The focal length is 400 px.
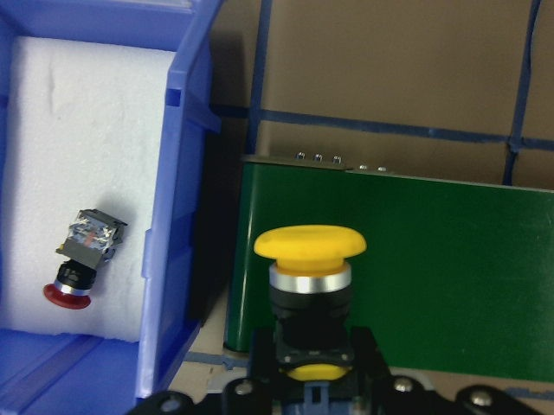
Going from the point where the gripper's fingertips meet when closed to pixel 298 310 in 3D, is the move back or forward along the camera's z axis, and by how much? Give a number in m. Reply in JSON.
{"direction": "back", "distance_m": 0.025}

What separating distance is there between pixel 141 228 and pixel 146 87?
12.1cm

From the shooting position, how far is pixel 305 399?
12.8 cm

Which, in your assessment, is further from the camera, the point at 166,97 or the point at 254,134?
the point at 254,134

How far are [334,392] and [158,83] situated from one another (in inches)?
11.67

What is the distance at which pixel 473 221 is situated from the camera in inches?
12.03

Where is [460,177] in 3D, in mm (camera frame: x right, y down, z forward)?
(169, -29, 375)

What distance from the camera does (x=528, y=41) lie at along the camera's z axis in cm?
36.6

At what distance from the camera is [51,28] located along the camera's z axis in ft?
1.095

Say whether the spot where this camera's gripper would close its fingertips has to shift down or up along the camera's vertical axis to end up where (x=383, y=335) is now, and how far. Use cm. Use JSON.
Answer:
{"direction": "down", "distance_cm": 4.0}

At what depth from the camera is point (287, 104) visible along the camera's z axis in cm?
37.2

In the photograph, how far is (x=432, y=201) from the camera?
305mm

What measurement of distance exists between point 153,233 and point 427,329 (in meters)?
0.216

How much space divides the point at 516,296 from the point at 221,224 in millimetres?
253

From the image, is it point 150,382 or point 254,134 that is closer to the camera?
point 150,382

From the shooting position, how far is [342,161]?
14.72 inches

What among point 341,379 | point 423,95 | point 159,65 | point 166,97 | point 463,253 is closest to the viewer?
point 341,379

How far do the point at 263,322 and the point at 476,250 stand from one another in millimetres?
172

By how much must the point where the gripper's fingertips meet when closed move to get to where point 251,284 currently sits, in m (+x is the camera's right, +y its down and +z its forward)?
(-0.034, 0.000, 0.147)

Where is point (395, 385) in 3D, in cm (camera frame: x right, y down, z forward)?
(3.2, 4.9, 11.2)

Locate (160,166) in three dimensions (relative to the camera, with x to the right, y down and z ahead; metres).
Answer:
(-0.071, -0.026, 0.242)

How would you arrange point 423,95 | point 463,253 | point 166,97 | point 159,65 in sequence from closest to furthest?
point 166,97
point 463,253
point 159,65
point 423,95

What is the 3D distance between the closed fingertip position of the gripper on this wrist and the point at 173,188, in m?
0.132

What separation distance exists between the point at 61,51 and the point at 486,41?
0.377 meters

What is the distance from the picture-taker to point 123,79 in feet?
1.125

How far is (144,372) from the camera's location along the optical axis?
0.247 m
